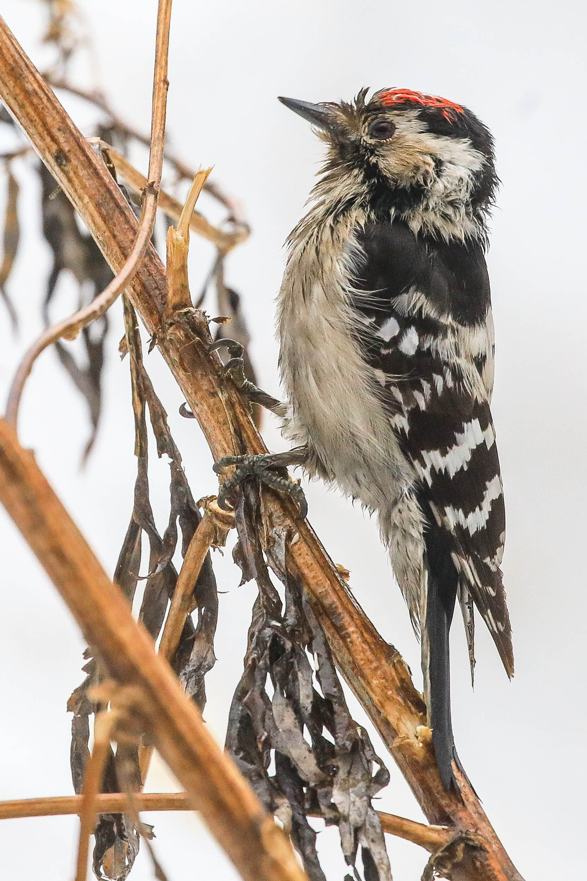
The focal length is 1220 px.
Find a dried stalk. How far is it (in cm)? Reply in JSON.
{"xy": [186, 589], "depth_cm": 24.2}
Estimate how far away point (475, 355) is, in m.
0.30
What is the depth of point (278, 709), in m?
0.22
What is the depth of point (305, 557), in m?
0.24
